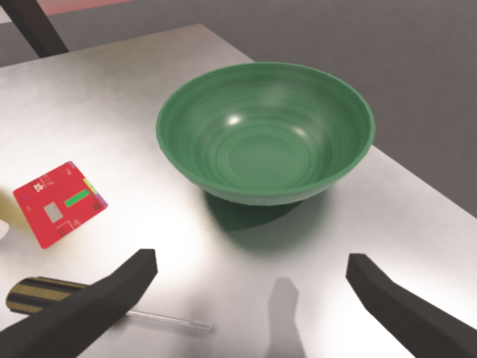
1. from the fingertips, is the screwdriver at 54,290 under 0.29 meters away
Yes.
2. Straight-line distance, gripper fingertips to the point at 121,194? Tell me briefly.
Approximately 0.154 meters.
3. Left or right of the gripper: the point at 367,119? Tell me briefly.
Should be right.
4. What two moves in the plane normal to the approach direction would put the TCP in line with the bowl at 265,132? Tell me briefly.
Slide 0.013 meters right and 0.059 meters up.
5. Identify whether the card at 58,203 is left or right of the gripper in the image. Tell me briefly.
Left, that's it.
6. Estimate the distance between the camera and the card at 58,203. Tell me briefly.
It's roughly 0.193 meters from the lens.
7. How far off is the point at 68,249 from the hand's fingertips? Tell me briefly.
I estimate 0.154 meters.
